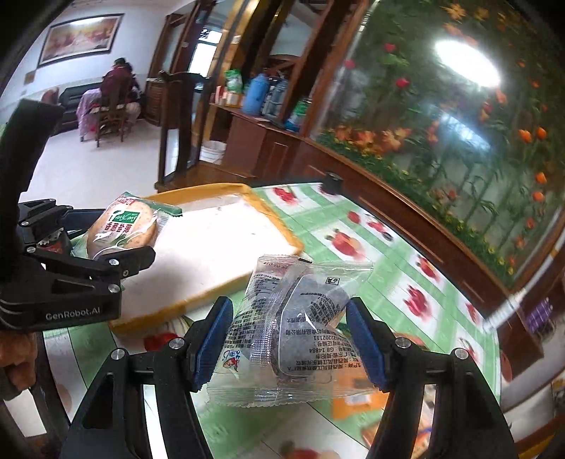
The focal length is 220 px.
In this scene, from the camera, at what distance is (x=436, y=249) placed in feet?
3.522

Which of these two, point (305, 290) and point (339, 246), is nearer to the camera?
point (305, 290)

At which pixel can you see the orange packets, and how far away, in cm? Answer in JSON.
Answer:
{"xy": [357, 399], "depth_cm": 20.3}

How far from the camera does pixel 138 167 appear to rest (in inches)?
69.13

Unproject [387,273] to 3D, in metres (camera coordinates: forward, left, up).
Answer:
(0.436, -0.217, -0.066)

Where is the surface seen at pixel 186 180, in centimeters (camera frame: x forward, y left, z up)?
(94.6, 49.2, 30.5)

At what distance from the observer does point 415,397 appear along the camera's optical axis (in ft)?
0.142

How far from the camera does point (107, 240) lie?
130 mm

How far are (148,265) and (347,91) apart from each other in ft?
5.001

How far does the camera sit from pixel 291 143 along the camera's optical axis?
1425mm

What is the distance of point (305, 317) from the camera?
0.306 feet

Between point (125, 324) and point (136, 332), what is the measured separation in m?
0.027

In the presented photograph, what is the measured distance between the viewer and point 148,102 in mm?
2765

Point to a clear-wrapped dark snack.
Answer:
(300, 328)

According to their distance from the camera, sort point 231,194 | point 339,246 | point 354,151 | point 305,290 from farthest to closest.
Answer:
point 354,151, point 339,246, point 231,194, point 305,290

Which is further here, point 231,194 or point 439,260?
point 439,260

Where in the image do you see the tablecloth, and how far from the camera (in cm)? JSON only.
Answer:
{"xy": [405, 268], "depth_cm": 48.1}

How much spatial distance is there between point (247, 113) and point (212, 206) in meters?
1.480

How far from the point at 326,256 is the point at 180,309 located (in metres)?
0.276

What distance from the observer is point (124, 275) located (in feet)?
0.371
